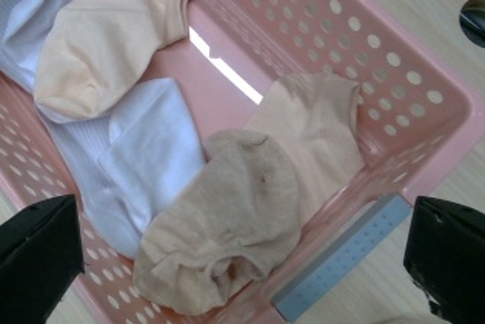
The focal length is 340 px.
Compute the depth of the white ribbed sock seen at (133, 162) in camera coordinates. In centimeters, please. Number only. 22.2
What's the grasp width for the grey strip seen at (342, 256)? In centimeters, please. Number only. 1.3
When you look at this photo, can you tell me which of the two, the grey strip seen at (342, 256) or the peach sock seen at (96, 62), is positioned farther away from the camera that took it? peach sock
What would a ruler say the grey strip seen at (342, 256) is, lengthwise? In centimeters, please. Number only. 7.8
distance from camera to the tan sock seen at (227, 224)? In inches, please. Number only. 7.9
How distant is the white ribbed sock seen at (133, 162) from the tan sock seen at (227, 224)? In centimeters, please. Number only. 7.6
